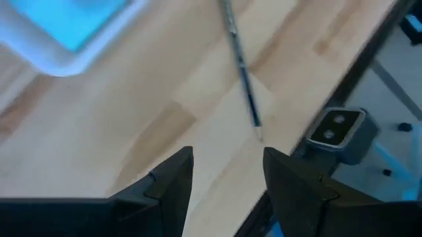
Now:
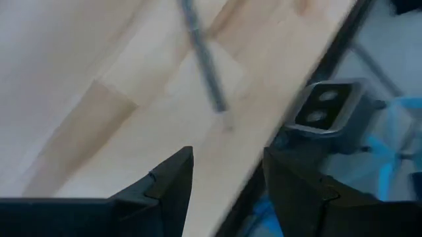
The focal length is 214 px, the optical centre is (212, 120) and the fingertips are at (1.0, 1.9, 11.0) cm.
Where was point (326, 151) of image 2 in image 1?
[335, 162]
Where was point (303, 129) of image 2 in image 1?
[317, 144]
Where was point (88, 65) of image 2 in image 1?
[168, 89]
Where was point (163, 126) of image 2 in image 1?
[213, 136]
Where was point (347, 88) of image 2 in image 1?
[354, 114]
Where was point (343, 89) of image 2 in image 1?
[350, 115]
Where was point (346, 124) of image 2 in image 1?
[349, 142]
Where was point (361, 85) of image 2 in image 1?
[364, 114]
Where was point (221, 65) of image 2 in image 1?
[258, 93]
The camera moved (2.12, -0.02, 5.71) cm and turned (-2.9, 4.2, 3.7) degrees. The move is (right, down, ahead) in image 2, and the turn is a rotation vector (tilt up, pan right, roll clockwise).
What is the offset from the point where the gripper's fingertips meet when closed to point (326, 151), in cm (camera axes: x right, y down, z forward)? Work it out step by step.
Match in image 1: (335, 162)
Lens distortion: small
Without the rotation = (335, 162) rotated by (2.9, -4.2, -3.7) degrees = (316, 142)
Disparity in x = 316 - 326 = -10 px
Pixels from centre = 316 - 212 = 104 px
Depth = (focal length * move right - pixels from centre * move ahead) / disparity = (214 * 2.12 - 104 * 5.71) / (-10) = (453.68 - 593.84) / (-10) = -140.16 / (-10) = 14.0 cm
Right of the camera = (x - centre x) * depth / focal length = (326 - 212) * 14.0 / 214 = 7.5 cm
Down from the camera = (y - centre y) * depth / focal length = (151 - 120) * 14.0 / 214 = 2.0 cm
From the fingertips = (right, down, depth) - fingertips = (7.5, 2.0, 14.0) - (1.0, 1.9, 11.0) = (6.5, 0.1, 3.0) cm
Between the fingers? no
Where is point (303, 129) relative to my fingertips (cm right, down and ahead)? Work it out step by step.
Match in image 1: (317, 144)
Lens distortion: small
Without the rotation = (317, 144) rotated by (2.9, -4.2, -3.7) degrees = (299, 126)
Disparity in x = 299 - 303 = -4 px, too small to triangulate
Depth by eye: about 15.3 cm
Right of the camera = (x - centre x) * depth / focal length = (303 - 212) * 15.3 / 214 = 6.5 cm
Down from the camera = (y - centre y) * depth / focal length = (129 - 120) * 15.3 / 214 = 0.6 cm
From the fingertips = (right, down, depth) - fingertips = (6.5, 0.6, 15.3) - (1.0, 1.9, 11.0) = (5.5, -1.3, 4.3) cm
Between the fingers? no
